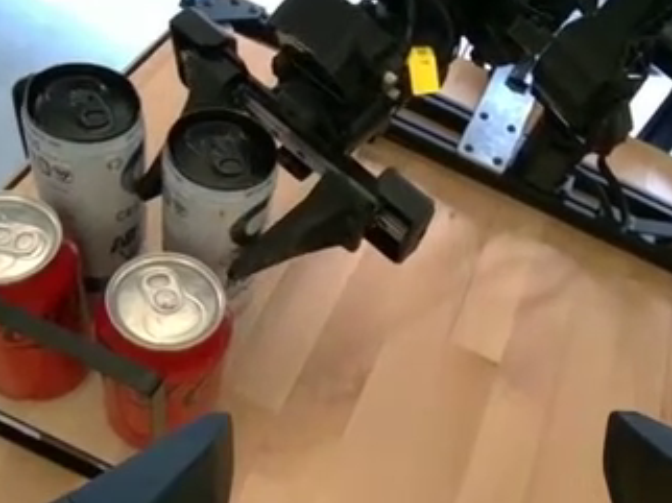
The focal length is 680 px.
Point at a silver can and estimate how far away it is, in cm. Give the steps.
Location: (222, 147)
Opposite edges: (163, 184), (267, 206)
Apparent size = √((267 - 163)² + (206 - 184)²) = 106 px
Real size ≈ 5.1 cm
Depth = focal length · real size / apparent size = 680 · 5.1 / 106 = 32.7 cm
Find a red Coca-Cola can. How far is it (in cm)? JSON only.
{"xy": [7, 251], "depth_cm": 30.9}
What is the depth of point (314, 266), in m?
0.559
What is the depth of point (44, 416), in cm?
39.5
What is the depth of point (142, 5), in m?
2.022
